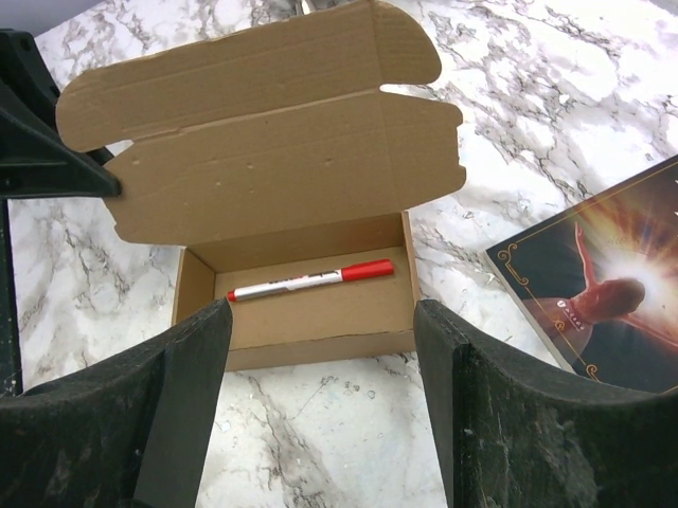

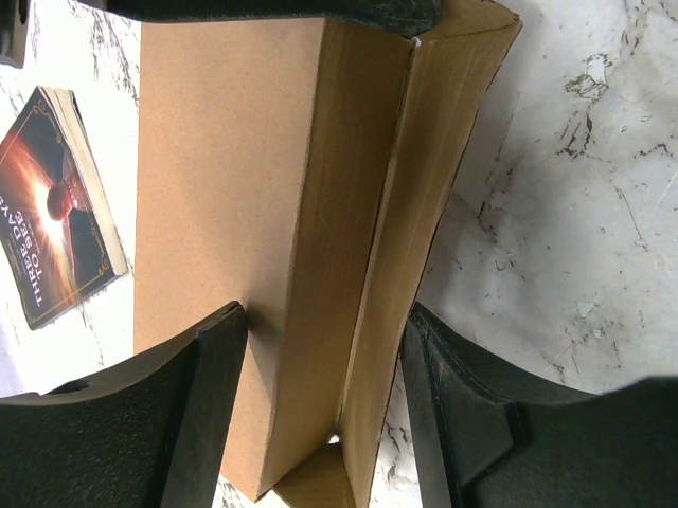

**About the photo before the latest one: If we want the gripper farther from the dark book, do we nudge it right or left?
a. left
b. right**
a. left

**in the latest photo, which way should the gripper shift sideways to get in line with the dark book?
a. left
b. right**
a. left

